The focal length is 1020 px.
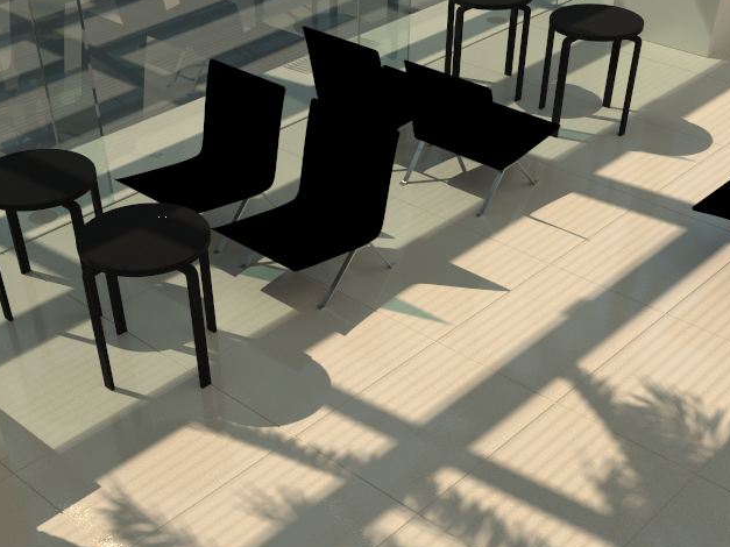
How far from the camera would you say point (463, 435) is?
5133mm

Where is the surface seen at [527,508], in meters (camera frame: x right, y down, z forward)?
(0.77, 1.09, 4.69)

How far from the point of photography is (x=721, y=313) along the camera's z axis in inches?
240

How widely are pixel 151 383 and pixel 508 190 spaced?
10.2ft

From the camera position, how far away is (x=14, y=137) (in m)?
6.46

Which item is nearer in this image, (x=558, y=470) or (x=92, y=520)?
(x=92, y=520)

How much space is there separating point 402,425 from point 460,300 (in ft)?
4.02

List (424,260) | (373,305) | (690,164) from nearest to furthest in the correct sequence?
(373,305)
(424,260)
(690,164)

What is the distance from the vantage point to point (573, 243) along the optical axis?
6767 millimetres

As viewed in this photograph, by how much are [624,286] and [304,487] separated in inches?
102

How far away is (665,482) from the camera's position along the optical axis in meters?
4.85

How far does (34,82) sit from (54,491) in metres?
2.80

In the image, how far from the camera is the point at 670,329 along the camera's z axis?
5943 mm

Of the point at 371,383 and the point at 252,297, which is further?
the point at 252,297

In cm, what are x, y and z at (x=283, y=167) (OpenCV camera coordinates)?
(-60, -75, 768)

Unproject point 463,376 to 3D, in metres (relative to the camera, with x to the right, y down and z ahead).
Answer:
(0.54, 0.56, 5.55)

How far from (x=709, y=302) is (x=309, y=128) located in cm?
264

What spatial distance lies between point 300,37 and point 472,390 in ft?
12.0

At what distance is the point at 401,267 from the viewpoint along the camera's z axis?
257 inches

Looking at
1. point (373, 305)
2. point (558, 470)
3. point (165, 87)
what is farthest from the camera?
point (165, 87)

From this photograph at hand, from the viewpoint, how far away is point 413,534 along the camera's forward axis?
4.53m

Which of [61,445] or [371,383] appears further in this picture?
[371,383]

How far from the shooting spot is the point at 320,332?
5.91m
